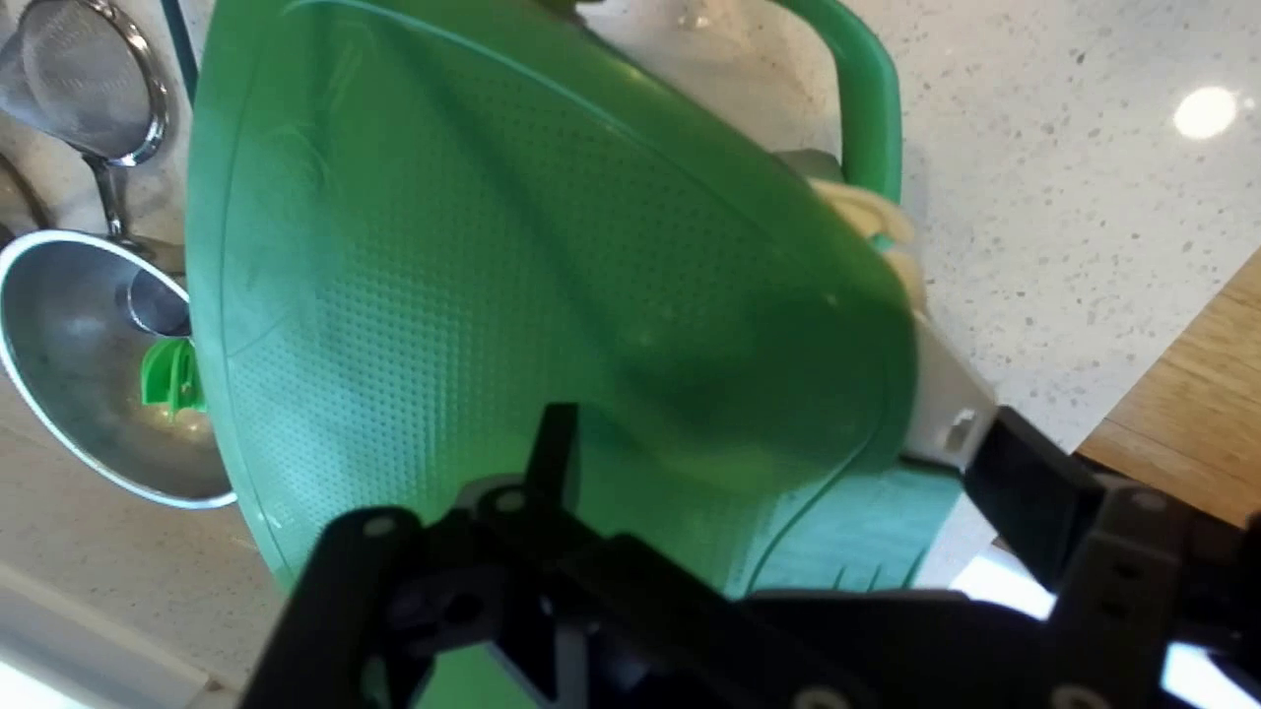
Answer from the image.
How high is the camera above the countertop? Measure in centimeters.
approx. 36.7 centimetres
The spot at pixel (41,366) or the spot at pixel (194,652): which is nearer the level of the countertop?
the spot at pixel (41,366)
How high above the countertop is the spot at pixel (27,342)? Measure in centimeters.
approx. 6.5 centimetres
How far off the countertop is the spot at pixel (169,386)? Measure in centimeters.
approx. 4.5 centimetres
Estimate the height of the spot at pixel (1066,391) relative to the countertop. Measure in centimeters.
approx. 0.0 centimetres
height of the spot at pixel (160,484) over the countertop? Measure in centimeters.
approx. 7.0 centimetres
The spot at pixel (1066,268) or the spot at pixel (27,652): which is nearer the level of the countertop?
the spot at pixel (1066,268)
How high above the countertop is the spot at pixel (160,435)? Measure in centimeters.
approx. 5.0 centimetres
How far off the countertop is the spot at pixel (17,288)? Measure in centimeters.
approx. 6.6 centimetres
